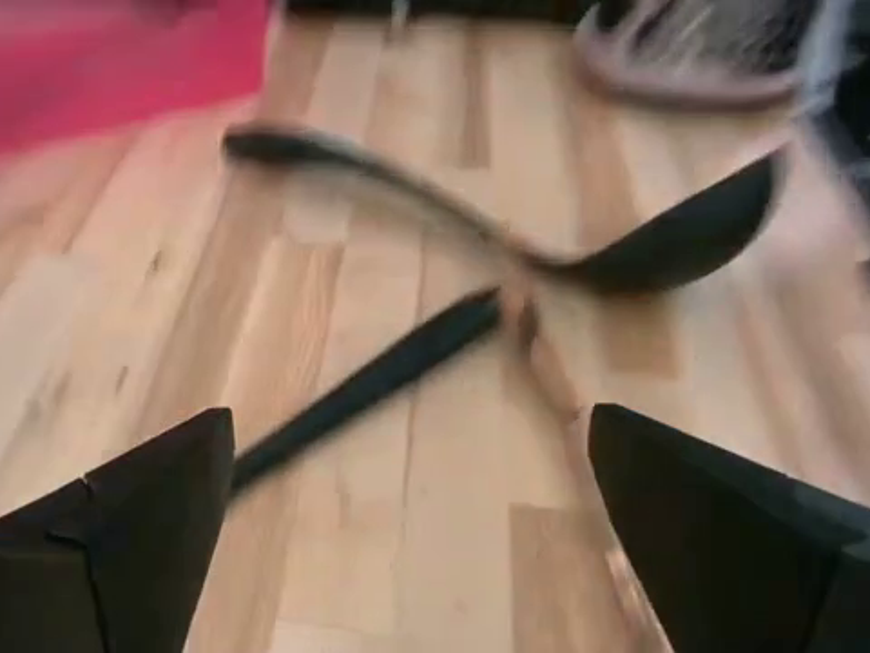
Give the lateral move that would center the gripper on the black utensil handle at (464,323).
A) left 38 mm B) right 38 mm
B)
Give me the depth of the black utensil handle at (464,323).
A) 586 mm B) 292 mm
B)
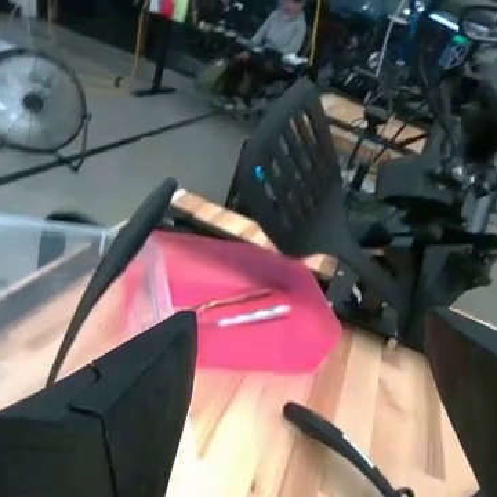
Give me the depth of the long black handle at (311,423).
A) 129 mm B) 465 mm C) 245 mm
B)
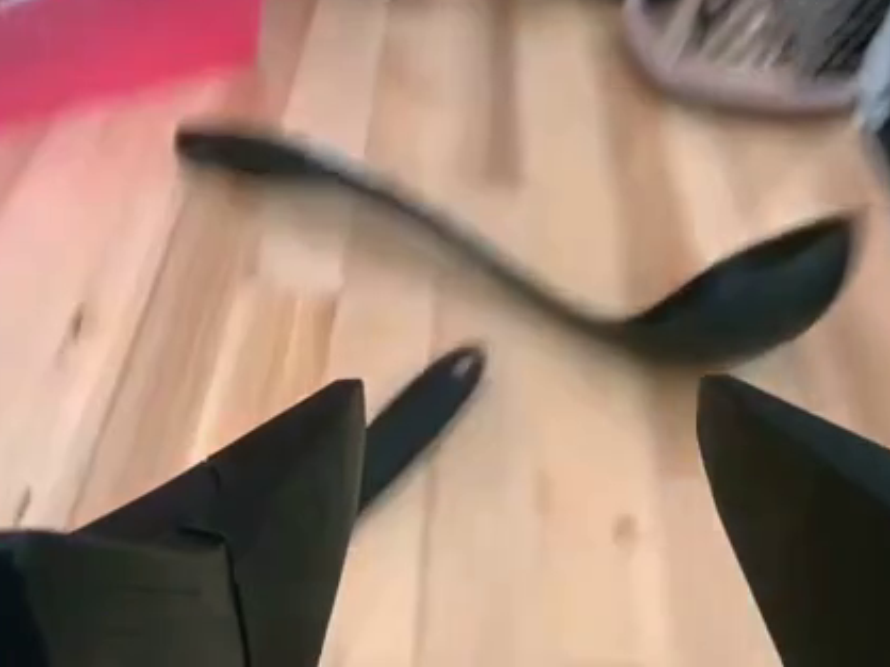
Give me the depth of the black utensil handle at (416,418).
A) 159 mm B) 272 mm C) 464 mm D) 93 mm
B)
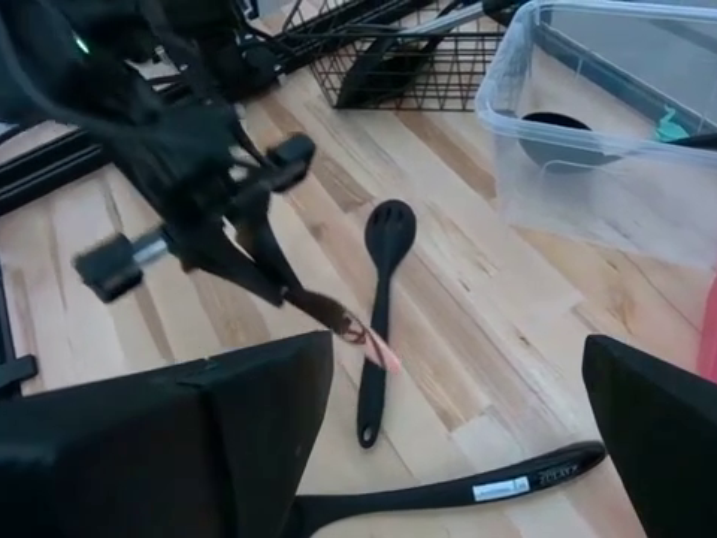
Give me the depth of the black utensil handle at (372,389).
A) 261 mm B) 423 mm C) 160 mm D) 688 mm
B)
